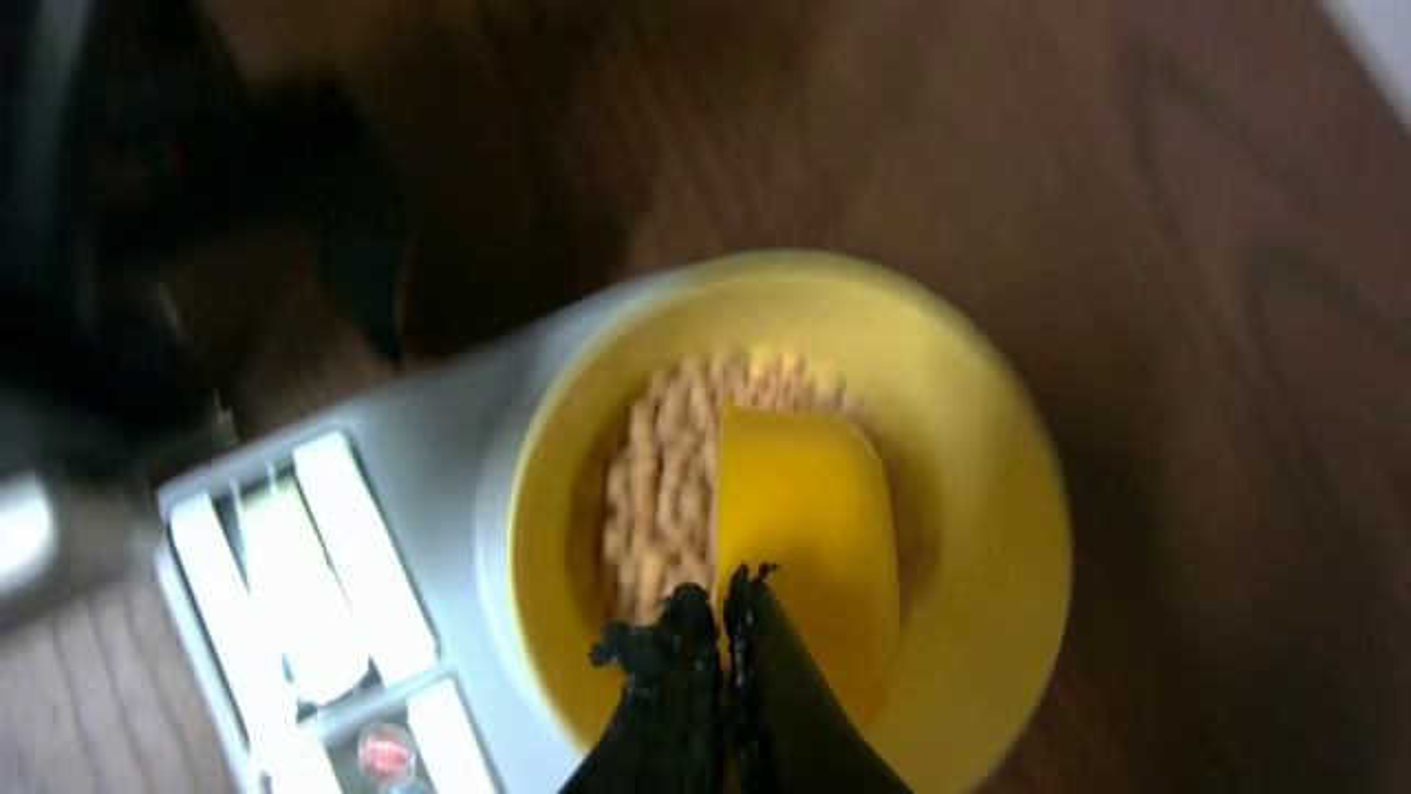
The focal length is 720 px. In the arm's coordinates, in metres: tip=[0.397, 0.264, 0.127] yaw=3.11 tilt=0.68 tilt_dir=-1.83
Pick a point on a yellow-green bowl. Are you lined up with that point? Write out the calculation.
Yellow-green bowl: pixel (805, 301)
Going straight down, the gripper lands at: (640, 615)
Error right in the picture: about 0.033 m
Error up in the picture: about 0.070 m
Picture right, in the arm's axes = (cos(yaw), sin(yaw)) = (cos(3.11), sin(3.11)) = (-1.000, 0.032)
Picture up, in the arm's axes = (-sin(yaw), cos(yaw)) = (-0.032, -1.000)
Move = error right * picture right + error up * picture up = 0.033 * (-1.000, 0.032) + 0.070 * (-0.032, -1.000) = (-0.035, -0.069) m
Target = tip + move = (0.397, 0.264) + (-0.035, -0.069) = (0.362, 0.195) m
Length of the move = sqrt((-0.035)^2 + (-0.069)^2) = 0.077 m
Lined up (within 0.02 m)? 0.077 >= 0.02, so no
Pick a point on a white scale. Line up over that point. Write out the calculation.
White scale: pixel (336, 554)
Going straight down, the gripper lands at: (640, 615)
Error right in the picture: about -0.079 m
Error up in the picture: about 0.013 m
Picture right, in the arm's axes = (cos(yaw), sin(yaw)) = (cos(3.11), sin(3.11)) = (-1.000, 0.032)
Picture up, in the arm's axes = (-sin(yaw), cos(yaw)) = (-0.032, -1.000)
Move = error right * picture right + error up * picture up = -0.079 * (-1.000, 0.032) + 0.013 * (-0.032, -1.000) = (0.079, -0.016) m
Target = tip + move = (0.397, 0.264) + (0.079, -0.016) = (0.476, 0.248) m
Length of the move = sqrt(0.079^2 + (-0.016)^2) = 0.081 m
Lined up to begin with (within 0.02 m)? 0.081 >= 0.02, so no
